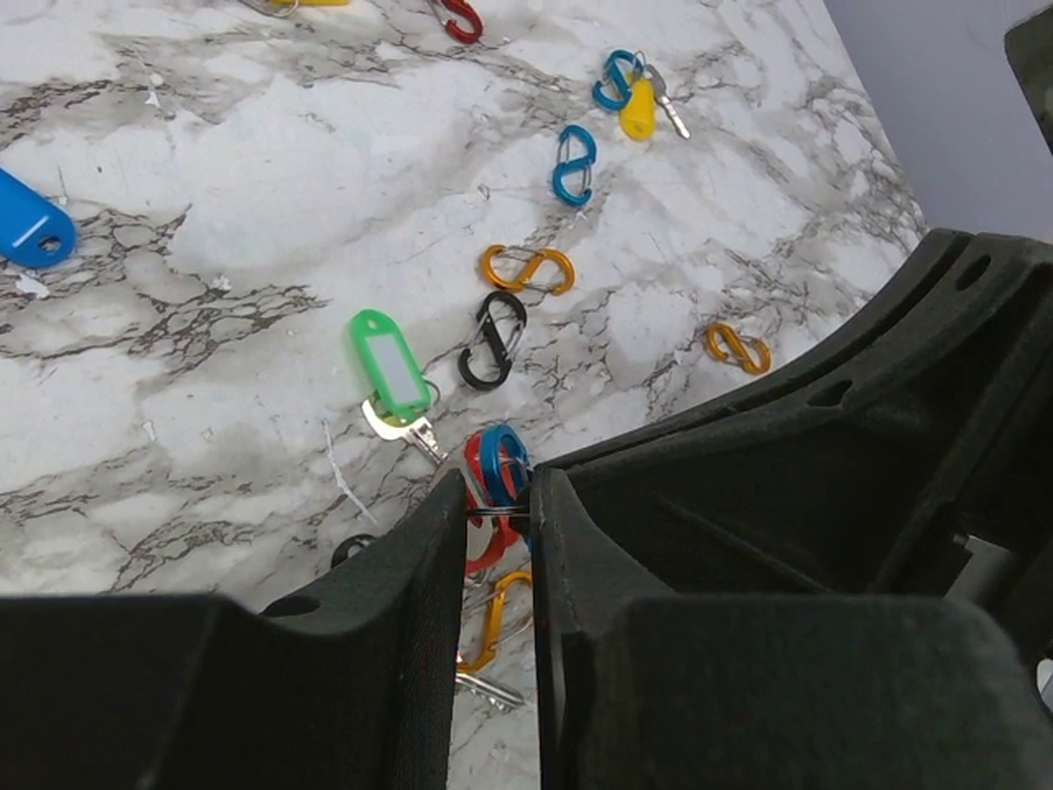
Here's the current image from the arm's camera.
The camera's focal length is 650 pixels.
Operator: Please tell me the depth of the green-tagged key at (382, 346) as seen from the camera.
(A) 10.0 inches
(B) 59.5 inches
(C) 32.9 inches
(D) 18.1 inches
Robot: (A) 10.0 inches
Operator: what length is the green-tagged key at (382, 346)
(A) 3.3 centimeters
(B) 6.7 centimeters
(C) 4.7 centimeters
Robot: (C) 4.7 centimeters
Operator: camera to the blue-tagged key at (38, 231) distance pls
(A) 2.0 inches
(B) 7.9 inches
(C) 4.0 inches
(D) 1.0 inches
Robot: (B) 7.9 inches
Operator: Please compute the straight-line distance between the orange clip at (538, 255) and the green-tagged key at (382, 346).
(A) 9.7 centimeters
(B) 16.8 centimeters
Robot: (A) 9.7 centimeters
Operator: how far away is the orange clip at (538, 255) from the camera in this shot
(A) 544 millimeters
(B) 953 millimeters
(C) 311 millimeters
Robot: (C) 311 millimeters
